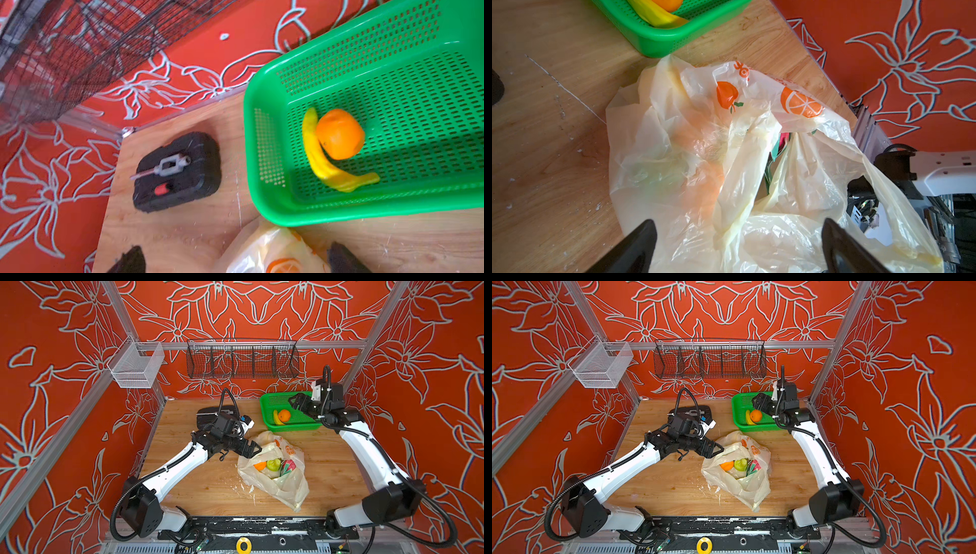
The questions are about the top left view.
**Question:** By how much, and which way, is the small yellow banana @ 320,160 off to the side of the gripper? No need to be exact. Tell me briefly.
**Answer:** That's 14 centimeters right.

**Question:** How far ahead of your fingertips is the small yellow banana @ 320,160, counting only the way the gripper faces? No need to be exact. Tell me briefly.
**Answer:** About 23 centimeters, forward only.

